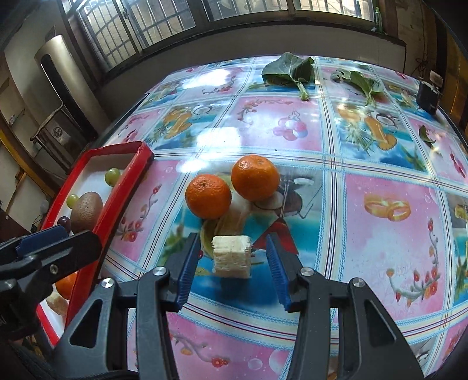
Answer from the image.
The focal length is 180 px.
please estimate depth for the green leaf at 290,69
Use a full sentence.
The green leaf at 290,69 has a depth from the camera of 28.6 centimeters.
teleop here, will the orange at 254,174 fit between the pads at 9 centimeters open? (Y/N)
Y.
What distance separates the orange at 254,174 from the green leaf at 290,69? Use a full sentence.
The orange at 254,174 and the green leaf at 290,69 sit about 30.2 centimeters from each other.
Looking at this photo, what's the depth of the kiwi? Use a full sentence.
Looking through the camera, the kiwi is about 15.1 centimeters away.
